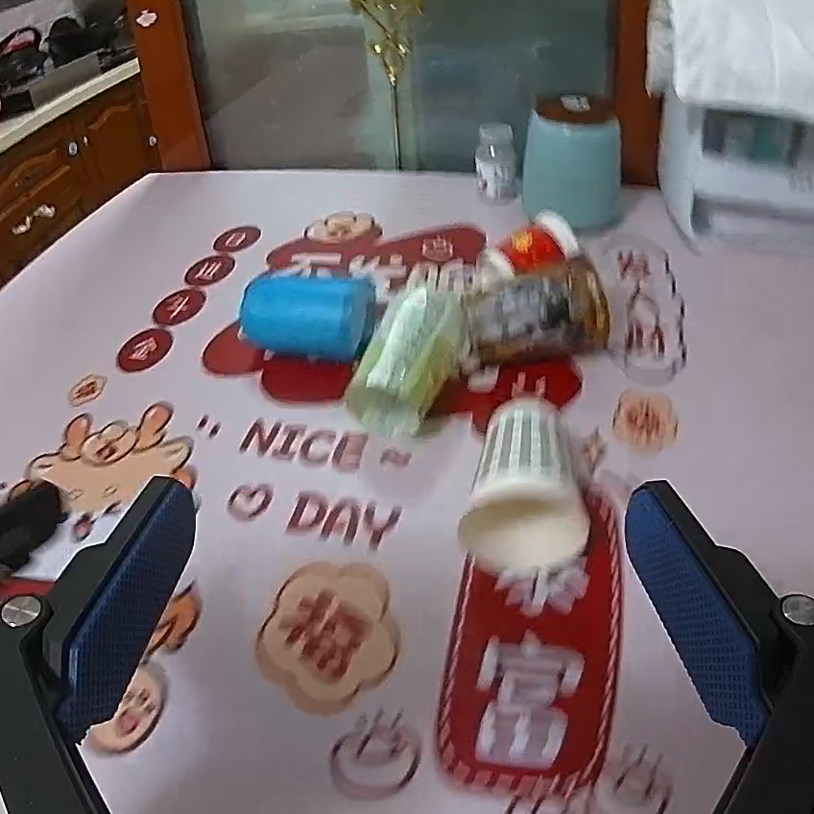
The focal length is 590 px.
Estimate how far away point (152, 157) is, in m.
1.922
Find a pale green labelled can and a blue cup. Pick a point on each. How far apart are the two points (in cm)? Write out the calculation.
Pale green labelled can: pixel (413, 355), depth ≈ 40.3 cm
Blue cup: pixel (312, 317), depth ≈ 45.7 cm
Offset in the image plane ≈ 8.3 cm
Depth offset = 45.7 - 40.3 = 5.4 cm
Total distance = √(offset in the image plane² + depth offset²) = √(8.3² + 5.4²) = 9.9 cm
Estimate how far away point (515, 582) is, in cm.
32.3
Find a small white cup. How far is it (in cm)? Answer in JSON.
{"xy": [525, 520], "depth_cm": 32.5}
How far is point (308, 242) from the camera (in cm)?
65.0
